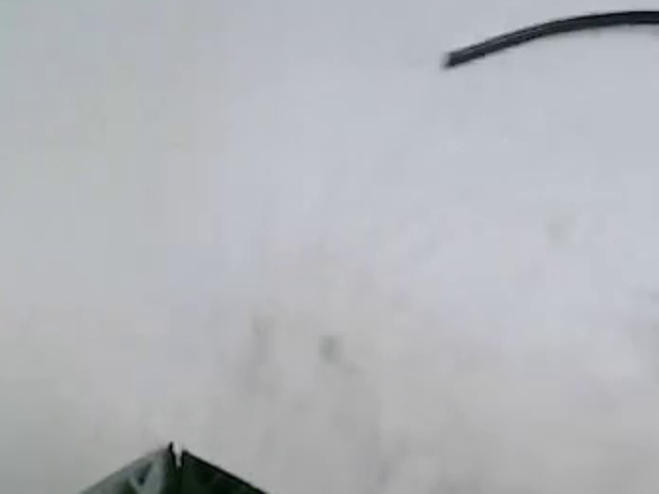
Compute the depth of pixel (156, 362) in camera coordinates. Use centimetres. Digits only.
21.4

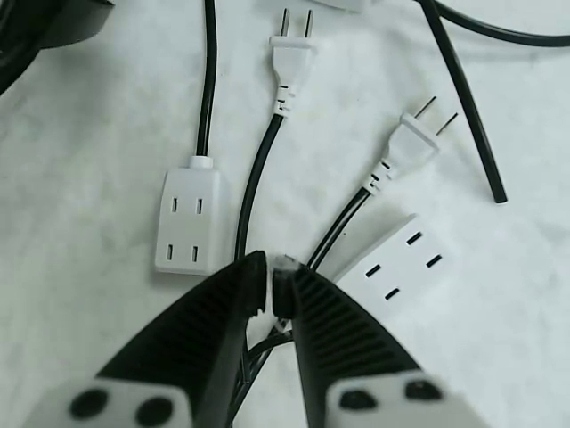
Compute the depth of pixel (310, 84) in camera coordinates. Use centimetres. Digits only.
20.4

